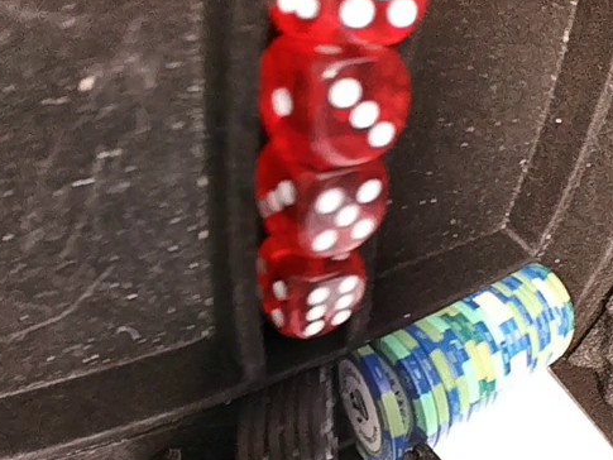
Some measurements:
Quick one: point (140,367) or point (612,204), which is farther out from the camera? point (612,204)
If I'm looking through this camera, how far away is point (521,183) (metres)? approx. 0.119 meters
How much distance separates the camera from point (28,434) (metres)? approx. 0.062 meters
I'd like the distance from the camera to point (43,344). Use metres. approx. 0.065 meters
